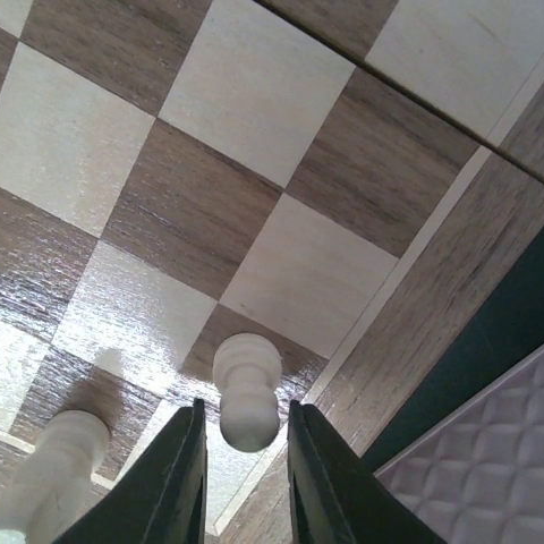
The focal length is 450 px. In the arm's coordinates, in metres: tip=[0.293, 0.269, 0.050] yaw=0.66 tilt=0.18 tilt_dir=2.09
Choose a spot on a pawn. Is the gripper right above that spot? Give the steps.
Pawn: at (247, 362)
Spot straight below the gripper: (247, 427)
Offset right in the image ≈ -0.001 m
Offset up in the image ≈ 0.012 m
Image right, in the arm's axes = (cos(yaw), sin(yaw)) = (cos(0.66), sin(0.66)) = (0.790, 0.613)
Image up, in the arm's axes = (-sin(yaw), cos(yaw)) = (-0.613, 0.790)
Move = offset right × image right + offset up × image up = -0.001 × (0.790, 0.613) + 0.012 × (-0.613, 0.790) = (-0.008, 0.009) m
New position = tip + move = (0.293, 0.269) + (-0.008, 0.009) = (0.285, 0.278) m
Distance to move = √((-0.008)² + 0.009²) = 0.012 m
Lined up (within 0.02 m)? 0.012 < 0.02, so yes
